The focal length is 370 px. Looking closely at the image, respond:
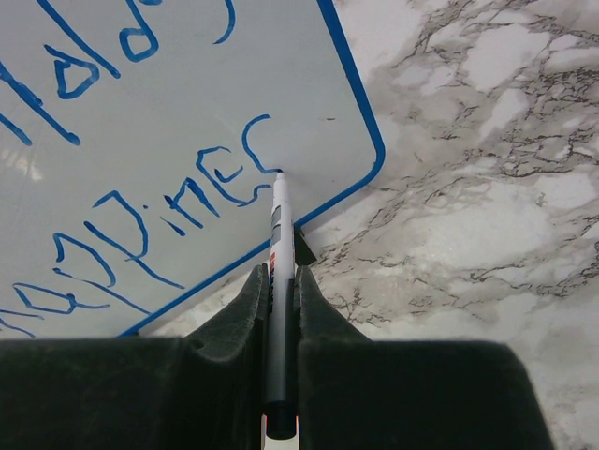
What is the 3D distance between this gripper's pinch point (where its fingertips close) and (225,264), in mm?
112

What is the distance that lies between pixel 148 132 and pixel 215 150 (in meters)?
0.034

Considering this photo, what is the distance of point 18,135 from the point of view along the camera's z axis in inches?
5.87

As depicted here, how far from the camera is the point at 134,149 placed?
174mm

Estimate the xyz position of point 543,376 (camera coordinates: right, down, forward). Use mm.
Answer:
(134, 83, 202)

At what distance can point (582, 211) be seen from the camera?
21.6cm

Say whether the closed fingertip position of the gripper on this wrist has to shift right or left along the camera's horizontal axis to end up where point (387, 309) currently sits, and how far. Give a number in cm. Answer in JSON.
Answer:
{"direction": "right", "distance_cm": 6.0}

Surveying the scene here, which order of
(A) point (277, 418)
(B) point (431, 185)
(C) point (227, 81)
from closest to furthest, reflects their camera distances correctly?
1. (A) point (277, 418)
2. (C) point (227, 81)
3. (B) point (431, 185)

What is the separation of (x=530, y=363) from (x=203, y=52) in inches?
9.24

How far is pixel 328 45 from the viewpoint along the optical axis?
18.2cm

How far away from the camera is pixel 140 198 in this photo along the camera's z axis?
19.2 cm

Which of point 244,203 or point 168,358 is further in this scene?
point 244,203

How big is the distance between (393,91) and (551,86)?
0.101 metres

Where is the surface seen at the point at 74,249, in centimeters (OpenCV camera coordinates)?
(-12.1, 1.2, 19.4)

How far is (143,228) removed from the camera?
0.204 m

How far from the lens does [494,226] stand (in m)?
0.226

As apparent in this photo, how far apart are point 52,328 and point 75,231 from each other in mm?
76

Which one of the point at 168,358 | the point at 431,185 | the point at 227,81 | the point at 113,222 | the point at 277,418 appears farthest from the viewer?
the point at 431,185

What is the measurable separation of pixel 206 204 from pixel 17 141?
0.091 meters

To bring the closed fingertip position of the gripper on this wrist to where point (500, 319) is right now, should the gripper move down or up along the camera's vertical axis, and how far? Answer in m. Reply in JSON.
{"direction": "down", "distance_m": 0.034}

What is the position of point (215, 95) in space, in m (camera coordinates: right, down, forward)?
(-0.041, -0.063, 0.174)

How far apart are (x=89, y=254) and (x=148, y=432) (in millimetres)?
192

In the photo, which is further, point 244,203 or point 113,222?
point 244,203

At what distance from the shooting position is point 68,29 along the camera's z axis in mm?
134

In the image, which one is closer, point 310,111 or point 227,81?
point 227,81

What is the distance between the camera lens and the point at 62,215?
0.179 meters

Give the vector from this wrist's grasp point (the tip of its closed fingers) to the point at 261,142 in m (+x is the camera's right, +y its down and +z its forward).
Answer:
(-0.017, -0.066, 0.052)
